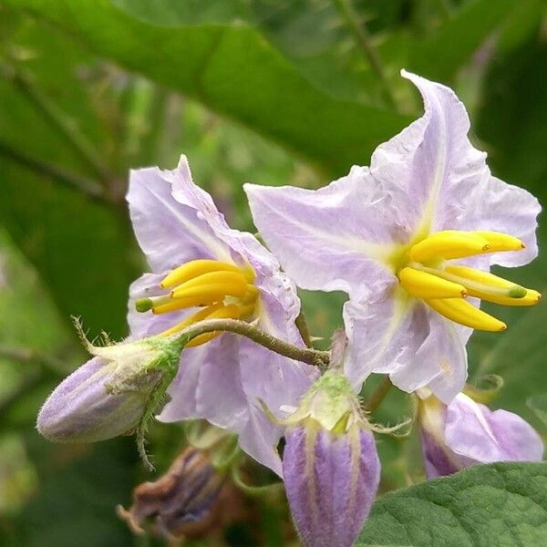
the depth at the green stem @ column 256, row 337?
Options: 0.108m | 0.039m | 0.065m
0.108m

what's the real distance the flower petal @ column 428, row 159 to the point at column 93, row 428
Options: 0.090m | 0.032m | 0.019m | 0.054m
0.032m

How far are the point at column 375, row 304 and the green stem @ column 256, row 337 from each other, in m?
0.010m

